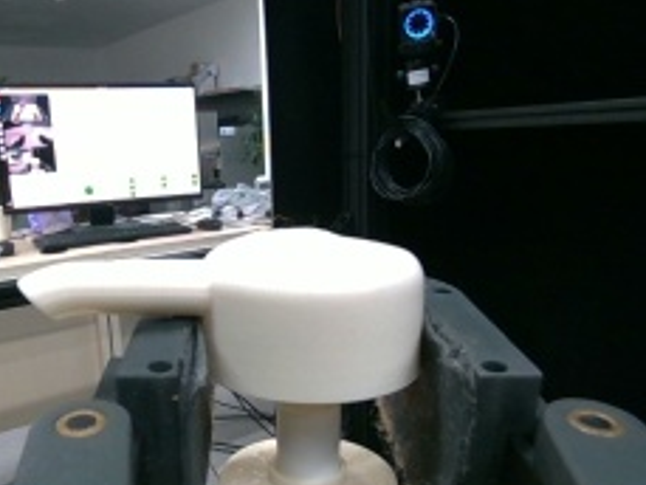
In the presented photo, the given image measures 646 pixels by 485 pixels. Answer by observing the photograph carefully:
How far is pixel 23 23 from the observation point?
570.7cm

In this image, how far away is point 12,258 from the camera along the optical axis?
147.6 centimetres

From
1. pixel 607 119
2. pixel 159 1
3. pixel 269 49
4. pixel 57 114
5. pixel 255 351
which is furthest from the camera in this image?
pixel 159 1

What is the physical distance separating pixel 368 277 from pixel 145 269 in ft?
0.108

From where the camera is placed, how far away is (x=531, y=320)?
1165 millimetres

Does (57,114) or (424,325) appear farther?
(57,114)

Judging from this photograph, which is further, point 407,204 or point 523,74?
point 407,204

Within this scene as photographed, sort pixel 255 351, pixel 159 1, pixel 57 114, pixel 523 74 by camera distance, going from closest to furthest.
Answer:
pixel 255 351, pixel 523 74, pixel 57 114, pixel 159 1

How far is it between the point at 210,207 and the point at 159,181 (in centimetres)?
21.2

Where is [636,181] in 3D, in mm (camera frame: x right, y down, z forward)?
(481, -92, 1018)

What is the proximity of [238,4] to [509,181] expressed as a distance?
17.438 ft

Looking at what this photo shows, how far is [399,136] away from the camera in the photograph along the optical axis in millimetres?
1228

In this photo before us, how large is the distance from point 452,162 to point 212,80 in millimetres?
5294

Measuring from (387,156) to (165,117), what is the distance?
0.896 meters

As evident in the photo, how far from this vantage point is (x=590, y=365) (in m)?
1.095

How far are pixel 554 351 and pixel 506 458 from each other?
3.754 ft

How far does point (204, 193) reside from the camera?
2008mm

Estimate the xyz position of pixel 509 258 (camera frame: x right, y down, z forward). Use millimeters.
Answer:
(340, 31, 1183)

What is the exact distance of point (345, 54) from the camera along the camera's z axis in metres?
1.284

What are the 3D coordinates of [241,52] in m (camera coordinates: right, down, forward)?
(-0.794, -1.805, 5.882)

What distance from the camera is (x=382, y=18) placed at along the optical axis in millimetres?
1230

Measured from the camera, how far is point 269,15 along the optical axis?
1286 mm
